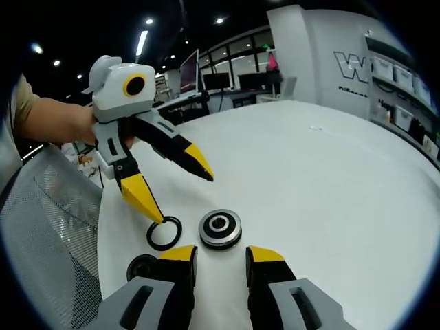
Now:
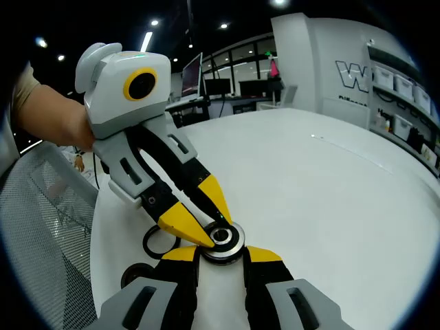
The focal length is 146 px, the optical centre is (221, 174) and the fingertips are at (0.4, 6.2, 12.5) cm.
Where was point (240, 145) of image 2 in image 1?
[239, 138]
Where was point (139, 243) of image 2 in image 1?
[143, 236]
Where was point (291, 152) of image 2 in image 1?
[290, 145]
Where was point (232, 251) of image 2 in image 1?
[230, 237]
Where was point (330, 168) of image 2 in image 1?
[329, 159]
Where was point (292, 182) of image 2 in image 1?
[290, 174]
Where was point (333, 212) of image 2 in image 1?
[331, 204]
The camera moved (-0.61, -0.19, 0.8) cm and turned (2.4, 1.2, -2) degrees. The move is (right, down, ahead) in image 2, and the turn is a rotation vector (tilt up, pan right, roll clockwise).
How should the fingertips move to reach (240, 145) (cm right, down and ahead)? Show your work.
Match in image 1: (239, 138)
Lens distortion: small
Corrected for the turn = (239, 138) rotated by (-2.4, -1.2, 2) degrees = (237, 145)
Shift in x = 237 - 240 = -3 px, too small to triangulate
Estimated depth: about 34.5 cm
Right of the camera: about 4.6 cm
Down from the camera: about -7.0 cm
From the fingertips = (right, down, depth) - fingertips = (4.6, -7.0, 34.5) - (0.4, 6.2, 12.5) = (4.2, -13.2, 22.0) cm
Would the fingertips close on that exact spot? no
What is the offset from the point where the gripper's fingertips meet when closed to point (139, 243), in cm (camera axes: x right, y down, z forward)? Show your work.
Match in image 1: (143, 236)
Lens distortion: too large to triangulate
Estimated depth: about 13.5 cm
Right of the camera: about -9.6 cm
Down from the camera: about 8.1 cm
From the fingertips = (right, down, depth) - fingertips = (-9.6, 8.1, 13.5) - (0.4, 6.2, 12.5) = (-10.0, 1.9, 1.0) cm
Would the fingertips close on that exact spot? no
